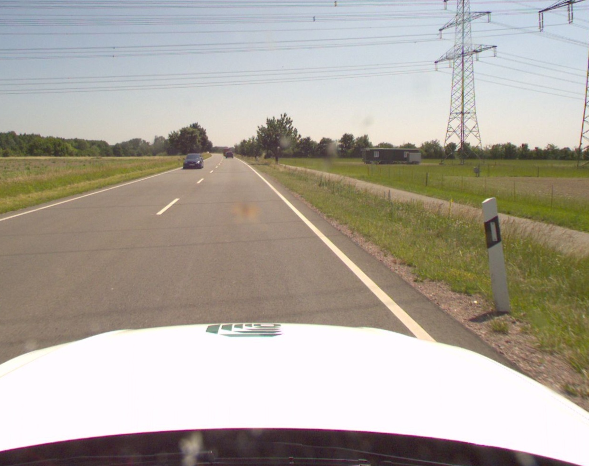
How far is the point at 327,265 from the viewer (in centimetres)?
639

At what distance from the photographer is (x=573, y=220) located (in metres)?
17.5

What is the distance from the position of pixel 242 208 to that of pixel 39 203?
6665 mm

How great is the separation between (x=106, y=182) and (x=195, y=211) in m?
12.5

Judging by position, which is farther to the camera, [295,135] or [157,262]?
[295,135]

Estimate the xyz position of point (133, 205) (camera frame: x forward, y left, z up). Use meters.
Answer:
(13.19, 4.79, 0.75)

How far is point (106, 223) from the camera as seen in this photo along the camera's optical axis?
974cm

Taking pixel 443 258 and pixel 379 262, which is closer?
pixel 379 262

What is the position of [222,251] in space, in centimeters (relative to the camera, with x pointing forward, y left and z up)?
(714, 114, -28)

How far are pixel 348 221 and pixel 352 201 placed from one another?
4831 millimetres

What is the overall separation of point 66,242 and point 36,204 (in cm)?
706

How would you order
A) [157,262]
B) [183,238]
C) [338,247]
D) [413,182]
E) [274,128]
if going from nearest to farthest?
[157,262], [338,247], [183,238], [413,182], [274,128]

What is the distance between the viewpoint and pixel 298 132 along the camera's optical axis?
5810 centimetres

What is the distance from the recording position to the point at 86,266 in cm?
612

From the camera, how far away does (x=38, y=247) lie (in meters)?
7.35

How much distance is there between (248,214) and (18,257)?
222 inches

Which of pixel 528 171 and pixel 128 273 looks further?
pixel 528 171

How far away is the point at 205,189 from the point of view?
62.1 feet

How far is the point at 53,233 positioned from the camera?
28.1 ft

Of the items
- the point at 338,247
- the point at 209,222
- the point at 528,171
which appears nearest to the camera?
the point at 338,247

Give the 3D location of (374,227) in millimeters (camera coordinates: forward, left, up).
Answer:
(9902, -1588, 157)

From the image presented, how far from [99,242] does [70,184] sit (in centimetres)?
1517

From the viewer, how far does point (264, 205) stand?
1312 centimetres
